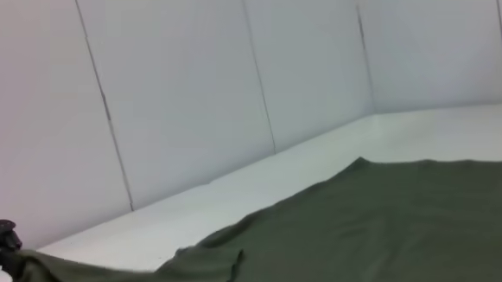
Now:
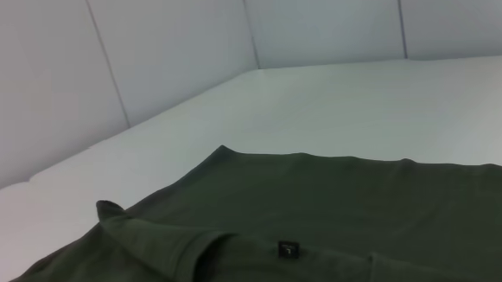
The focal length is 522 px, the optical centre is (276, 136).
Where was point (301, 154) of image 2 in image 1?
[426, 160]
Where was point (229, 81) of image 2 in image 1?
[351, 122]
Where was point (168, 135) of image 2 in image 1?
[311, 155]
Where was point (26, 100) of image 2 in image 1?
[209, 125]
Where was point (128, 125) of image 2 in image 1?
[274, 151]
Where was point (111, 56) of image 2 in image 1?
[266, 96]
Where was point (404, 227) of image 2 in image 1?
out of view
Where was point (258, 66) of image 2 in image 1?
[375, 111]
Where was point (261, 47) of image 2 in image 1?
[378, 95]
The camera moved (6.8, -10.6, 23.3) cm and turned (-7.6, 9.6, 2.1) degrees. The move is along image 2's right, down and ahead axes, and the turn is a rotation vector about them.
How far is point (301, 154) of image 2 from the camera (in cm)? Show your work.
Match in image 1: (426, 160)
Lens distortion: small
Without the rotation = (426, 160) rotated by (7.6, -9.6, -2.1) degrees = (335, 87)
Disparity in y = 87 - 154 = -67 px
Pixels from centre = 87 - 136 = -49 px
Depth = (focal length * move down - pixels from centre * move ahead) / disparity = (522 * (-10.6) - (-49) * 23.3) / (-67) = (-5533.2 - (-1141.7)) / (-67) = -4391.5 / (-67) = 65.5 cm
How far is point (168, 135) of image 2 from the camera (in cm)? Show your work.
Match in image 1: (311, 155)
Lens distortion: small
Without the rotation = (311, 155) rotated by (7.6, -9.6, -2.1) degrees = (223, 86)
Disparity in x = 223 - 168 = 55 px
Pixels from centre = 223 - 276 = -53 px
Depth = (focal length * move right - pixels from centre * move ahead) / disparity = (522 * 6.8 - (-53) * 23.3) / 55 = (3549.6 - (-1234.9)) / 55 = 4784.5 / 55 = 87.0 cm
